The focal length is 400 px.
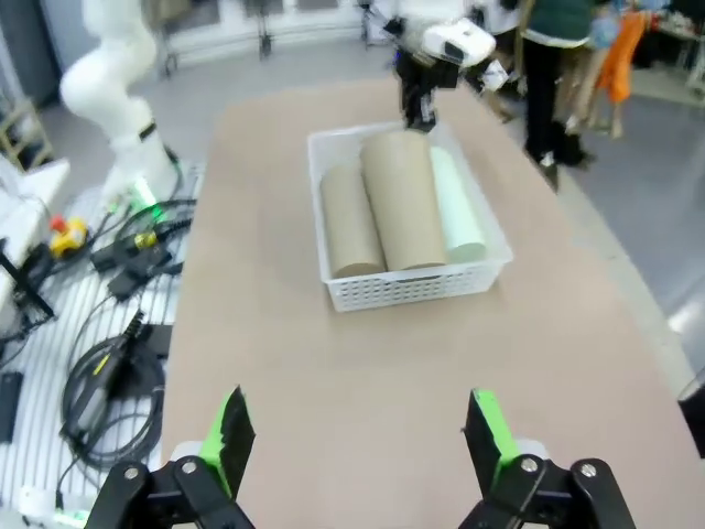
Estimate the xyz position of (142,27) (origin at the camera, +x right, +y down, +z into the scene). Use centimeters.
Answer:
(-41.9, -50.0, 59.7)

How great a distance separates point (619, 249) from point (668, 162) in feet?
4.279

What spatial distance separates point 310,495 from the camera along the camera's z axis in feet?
1.110

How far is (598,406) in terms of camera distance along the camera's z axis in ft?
1.220

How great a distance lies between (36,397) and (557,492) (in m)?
0.799

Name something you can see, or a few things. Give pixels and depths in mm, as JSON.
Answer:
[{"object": "basket", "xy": [409, 289], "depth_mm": 448}]

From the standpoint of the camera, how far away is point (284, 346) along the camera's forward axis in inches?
17.53

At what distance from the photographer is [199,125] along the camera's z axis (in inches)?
94.50

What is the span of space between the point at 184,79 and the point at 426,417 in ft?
11.759

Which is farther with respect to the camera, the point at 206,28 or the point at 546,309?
the point at 206,28

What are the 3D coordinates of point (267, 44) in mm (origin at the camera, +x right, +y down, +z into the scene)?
(-788, -2110, 3099)

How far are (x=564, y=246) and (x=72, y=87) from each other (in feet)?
2.815

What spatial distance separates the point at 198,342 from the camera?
45.1 cm

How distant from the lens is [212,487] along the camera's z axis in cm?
8.1

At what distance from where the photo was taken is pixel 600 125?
2437mm

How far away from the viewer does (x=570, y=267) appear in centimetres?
49.9

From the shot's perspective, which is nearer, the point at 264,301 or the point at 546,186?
the point at 264,301

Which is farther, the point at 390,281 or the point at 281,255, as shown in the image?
the point at 281,255
